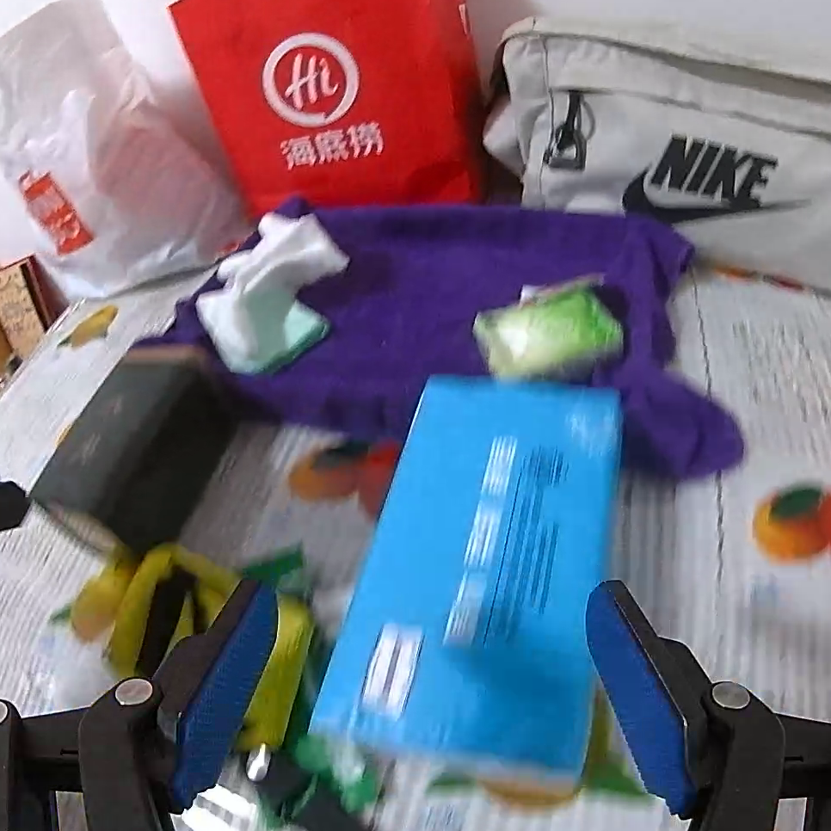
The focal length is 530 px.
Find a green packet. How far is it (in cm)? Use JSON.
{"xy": [557, 331], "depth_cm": 27.7}
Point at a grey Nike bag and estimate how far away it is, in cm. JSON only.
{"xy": [772, 161], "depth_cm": 27.4}
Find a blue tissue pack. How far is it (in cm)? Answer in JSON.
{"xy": [462, 661], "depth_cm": 15.5}
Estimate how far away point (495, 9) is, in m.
0.36
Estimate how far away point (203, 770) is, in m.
0.07
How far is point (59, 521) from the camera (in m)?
0.25
